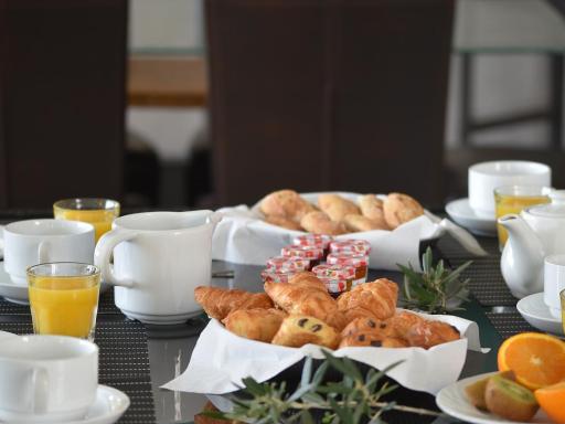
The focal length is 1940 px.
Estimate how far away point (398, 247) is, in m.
2.151
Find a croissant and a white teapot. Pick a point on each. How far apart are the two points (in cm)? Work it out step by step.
Croissant: pixel (228, 300), depth ≈ 180.2 cm
White teapot: pixel (553, 237), depth ≈ 202.4 cm
Gap in the image plane ≈ 33.3 cm
Depth gap = 202.4 - 180.2 = 22.2 cm
Total distance = √(gap in the image plane² + depth gap²) = √(33.3² + 22.2²) = 40.0 cm
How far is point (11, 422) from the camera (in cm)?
154.8
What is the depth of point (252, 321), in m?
1.719
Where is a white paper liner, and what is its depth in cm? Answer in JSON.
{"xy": [273, 359], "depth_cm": 168.1}
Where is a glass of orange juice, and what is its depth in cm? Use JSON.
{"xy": [64, 298], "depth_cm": 179.7}
